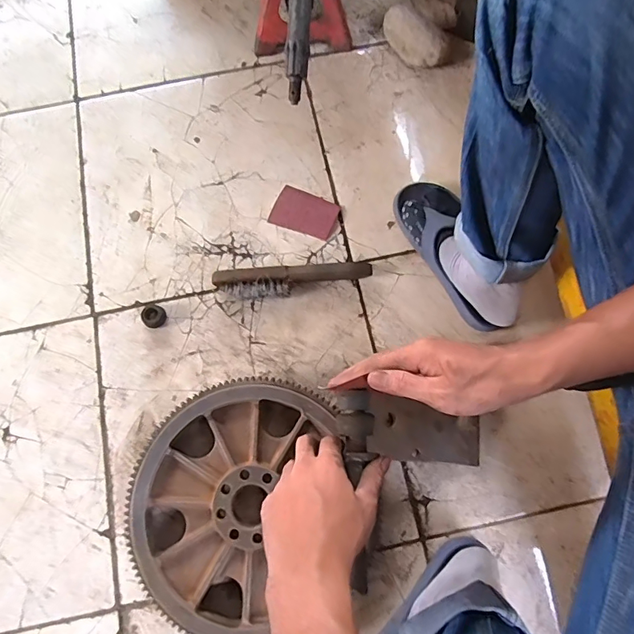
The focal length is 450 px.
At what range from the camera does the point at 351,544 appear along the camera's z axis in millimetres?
315

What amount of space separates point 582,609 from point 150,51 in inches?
38.01

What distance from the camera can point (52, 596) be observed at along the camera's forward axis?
0.58 m

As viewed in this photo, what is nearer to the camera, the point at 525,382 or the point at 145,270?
the point at 525,382

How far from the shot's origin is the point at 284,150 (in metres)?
0.75

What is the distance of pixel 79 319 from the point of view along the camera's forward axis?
67.7 cm

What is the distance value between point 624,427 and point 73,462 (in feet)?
2.17

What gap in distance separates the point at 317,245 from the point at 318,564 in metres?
0.50

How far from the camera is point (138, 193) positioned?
0.73 metres

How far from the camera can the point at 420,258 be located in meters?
0.70

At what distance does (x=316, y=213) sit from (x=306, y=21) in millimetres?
270

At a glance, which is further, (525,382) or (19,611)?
(19,611)

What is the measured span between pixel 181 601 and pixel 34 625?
0.686ft

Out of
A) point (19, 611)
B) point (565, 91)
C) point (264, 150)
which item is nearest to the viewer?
point (565, 91)

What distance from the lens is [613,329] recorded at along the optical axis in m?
0.32

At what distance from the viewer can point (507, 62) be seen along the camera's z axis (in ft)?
1.10

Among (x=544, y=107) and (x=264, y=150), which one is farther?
(x=264, y=150)

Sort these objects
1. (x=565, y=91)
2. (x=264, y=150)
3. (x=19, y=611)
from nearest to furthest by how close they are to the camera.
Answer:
(x=565, y=91), (x=19, y=611), (x=264, y=150)

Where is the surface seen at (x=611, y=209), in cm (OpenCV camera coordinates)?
(22.4, -8.2, 34.3)

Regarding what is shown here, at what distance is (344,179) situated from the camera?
73.7 cm

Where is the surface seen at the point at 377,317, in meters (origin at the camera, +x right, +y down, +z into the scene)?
(0.091, 0.000, 0.680)

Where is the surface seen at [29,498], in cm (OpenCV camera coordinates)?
(-39.2, 24.7, 61.4)

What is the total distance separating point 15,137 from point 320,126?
516mm
